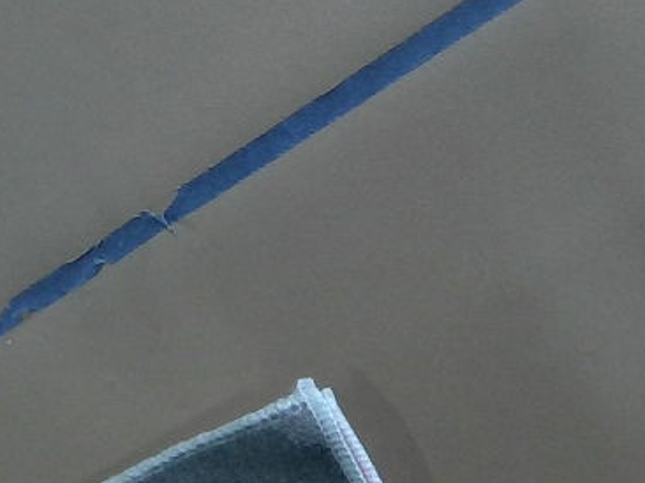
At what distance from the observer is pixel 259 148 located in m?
0.286

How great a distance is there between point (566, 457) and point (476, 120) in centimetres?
11.4

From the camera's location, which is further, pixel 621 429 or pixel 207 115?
pixel 207 115

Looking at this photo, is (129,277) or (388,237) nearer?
(388,237)

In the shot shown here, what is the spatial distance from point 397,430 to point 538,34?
14.1 centimetres

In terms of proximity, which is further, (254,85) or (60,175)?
(60,175)

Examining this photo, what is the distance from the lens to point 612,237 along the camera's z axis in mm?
261

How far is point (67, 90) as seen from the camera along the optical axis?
0.988ft

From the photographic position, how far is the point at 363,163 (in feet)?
0.911

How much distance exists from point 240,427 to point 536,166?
0.137 meters

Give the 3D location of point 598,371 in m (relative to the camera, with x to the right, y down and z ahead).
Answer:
(0.089, 0.042, 0.266)

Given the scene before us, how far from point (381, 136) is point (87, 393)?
0.479 feet

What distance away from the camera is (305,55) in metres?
0.279

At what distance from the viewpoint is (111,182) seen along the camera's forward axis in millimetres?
300

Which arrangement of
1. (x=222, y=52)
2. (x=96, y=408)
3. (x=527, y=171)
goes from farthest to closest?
1. (x=96, y=408)
2. (x=222, y=52)
3. (x=527, y=171)

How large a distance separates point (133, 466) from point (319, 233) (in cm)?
11.2

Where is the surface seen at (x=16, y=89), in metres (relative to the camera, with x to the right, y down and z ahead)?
(-0.116, -0.058, 0.306)

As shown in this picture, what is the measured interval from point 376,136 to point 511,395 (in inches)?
3.83

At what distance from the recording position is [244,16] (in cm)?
28.3

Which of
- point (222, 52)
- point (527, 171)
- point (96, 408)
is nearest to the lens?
point (527, 171)

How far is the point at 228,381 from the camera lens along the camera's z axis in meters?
0.295

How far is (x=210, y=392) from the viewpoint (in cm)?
29.7

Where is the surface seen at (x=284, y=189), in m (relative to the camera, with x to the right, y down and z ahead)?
(-0.013, -0.018, 0.285)
